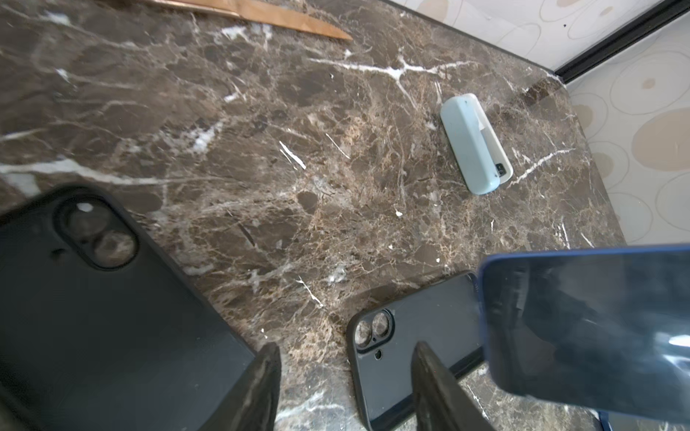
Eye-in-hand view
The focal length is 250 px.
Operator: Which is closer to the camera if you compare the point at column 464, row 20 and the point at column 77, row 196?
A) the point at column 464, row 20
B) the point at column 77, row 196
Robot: B
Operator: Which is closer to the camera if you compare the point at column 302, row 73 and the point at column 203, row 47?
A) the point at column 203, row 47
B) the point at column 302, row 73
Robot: A
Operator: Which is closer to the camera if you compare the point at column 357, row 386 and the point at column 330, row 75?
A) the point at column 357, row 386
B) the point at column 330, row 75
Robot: A
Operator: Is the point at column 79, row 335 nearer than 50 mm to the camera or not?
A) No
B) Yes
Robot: A
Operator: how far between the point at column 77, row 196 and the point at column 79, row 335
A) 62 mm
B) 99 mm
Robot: A
